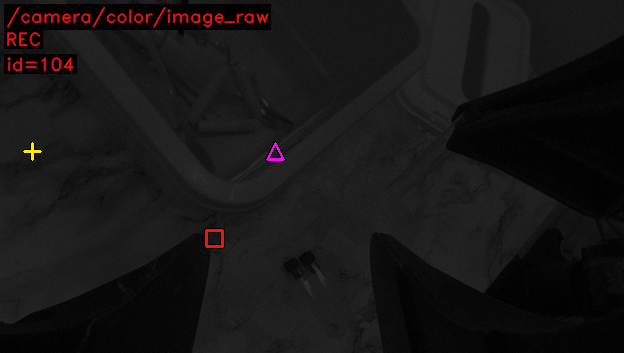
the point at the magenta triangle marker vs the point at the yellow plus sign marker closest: The point at the yellow plus sign marker
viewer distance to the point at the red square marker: 320 mm
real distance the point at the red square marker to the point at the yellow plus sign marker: 144 mm
